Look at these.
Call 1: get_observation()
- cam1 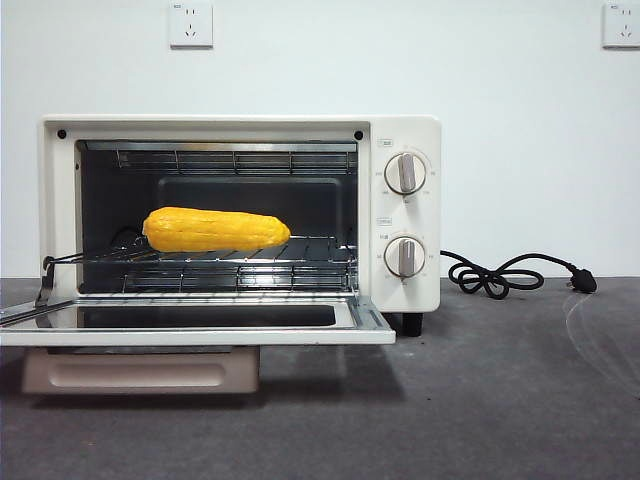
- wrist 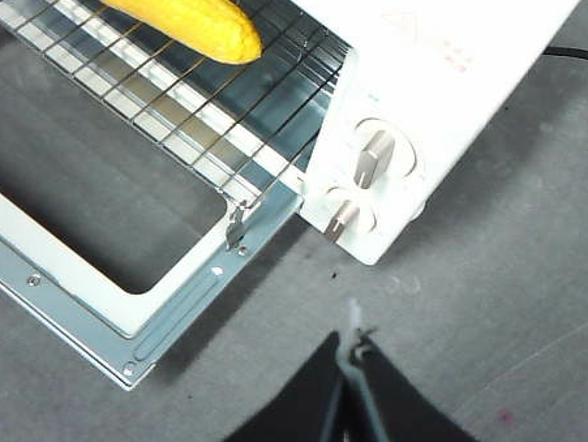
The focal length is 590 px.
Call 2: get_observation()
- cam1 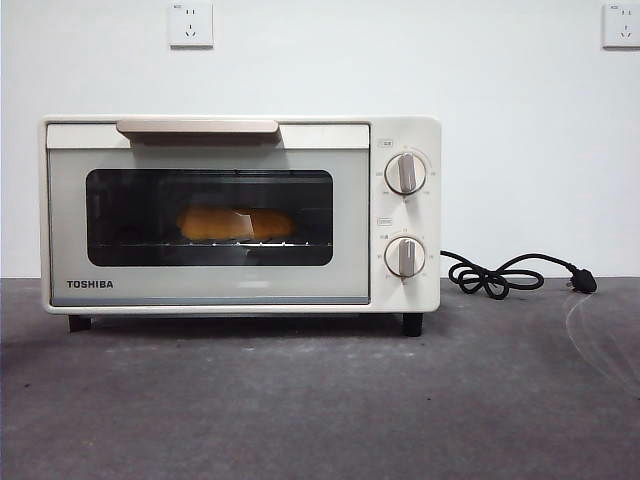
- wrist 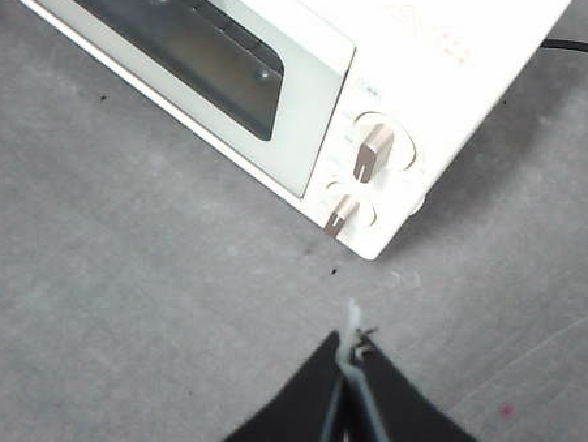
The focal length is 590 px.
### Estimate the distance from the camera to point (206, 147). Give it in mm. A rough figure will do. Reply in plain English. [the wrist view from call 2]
The camera sees point (206, 147) at a depth of 456 millimetres.

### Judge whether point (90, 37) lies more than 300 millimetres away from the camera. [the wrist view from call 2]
Yes

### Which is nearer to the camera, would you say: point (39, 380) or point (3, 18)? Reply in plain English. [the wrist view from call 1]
Of point (3, 18) and point (39, 380), the one nearer the lens is point (39, 380).

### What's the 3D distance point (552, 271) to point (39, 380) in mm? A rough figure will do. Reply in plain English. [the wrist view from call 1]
Taking depth into account, point (552, 271) and point (39, 380) are 377 millimetres apart.

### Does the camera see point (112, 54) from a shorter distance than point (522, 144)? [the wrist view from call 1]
Yes

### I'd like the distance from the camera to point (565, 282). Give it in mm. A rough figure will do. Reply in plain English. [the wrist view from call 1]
The distance between the lens and point (565, 282) is 459 millimetres.

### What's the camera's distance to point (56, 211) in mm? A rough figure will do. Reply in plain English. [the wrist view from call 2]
Relative to the camera, point (56, 211) sits at a depth of 416 millimetres.

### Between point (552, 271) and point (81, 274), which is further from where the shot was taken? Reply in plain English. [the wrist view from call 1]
Checking point (81, 274) against point (552, 271), the farther from the camera turns out to be point (552, 271).

